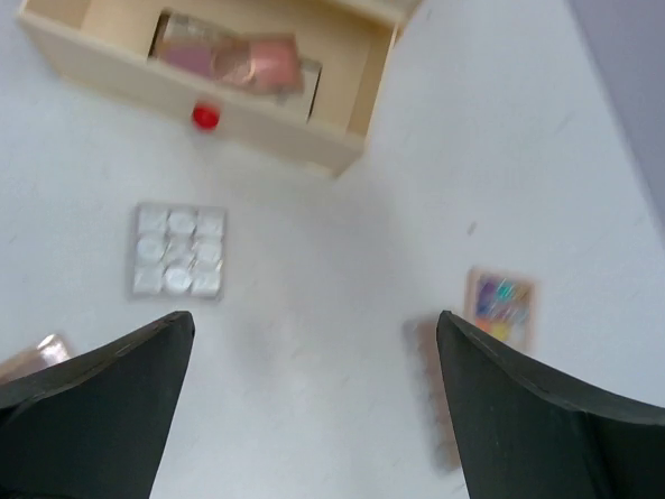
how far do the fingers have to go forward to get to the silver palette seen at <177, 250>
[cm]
Still 14.1 cm.
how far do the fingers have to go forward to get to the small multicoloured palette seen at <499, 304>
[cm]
Still 15.1 cm.
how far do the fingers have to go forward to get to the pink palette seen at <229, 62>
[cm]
Still 24.3 cm.
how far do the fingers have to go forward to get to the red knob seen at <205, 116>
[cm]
Still 19.9 cm.
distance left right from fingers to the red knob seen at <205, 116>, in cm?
Roughly 8.4 cm left for the red knob seen at <205, 116>.
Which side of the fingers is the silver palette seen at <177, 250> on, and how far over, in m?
0.111 m left to line up with the silver palette seen at <177, 250>.
